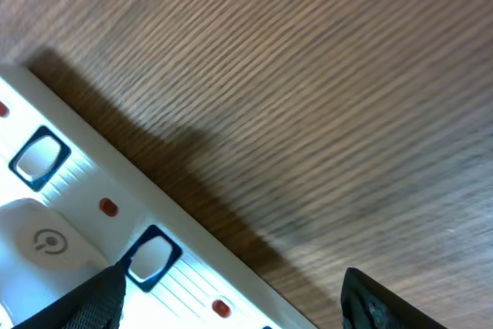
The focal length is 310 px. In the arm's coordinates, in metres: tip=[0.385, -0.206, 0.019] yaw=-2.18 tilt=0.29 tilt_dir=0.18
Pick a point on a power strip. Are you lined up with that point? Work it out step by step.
Power strip: at (19, 149)
Spot straight below the gripper: (247, 241)
Gap right in the picture ≈ -0.083 m
Gap up in the picture ≈ 0.037 m
Picture right, in the arm's axes = (cos(yaw), sin(yaw)) = (cos(-2.18), sin(-2.18)) = (-0.572, -0.820)
Picture up, in the arm's axes = (-sin(yaw), cos(yaw)) = (0.820, -0.572)
Move = gap right × picture right + gap up × picture up = -0.083 × (-0.572, -0.820) + 0.037 × (0.820, -0.572) = (0.078, 0.047) m
New position = tip + move = (0.385, -0.206) + (0.078, 0.047) = (0.463, -0.159) m
Distance to move = √(0.078² + 0.047²) = 0.091 m
Lined up (within 0.02 m)? 0.091 ≥ 0.02, so no
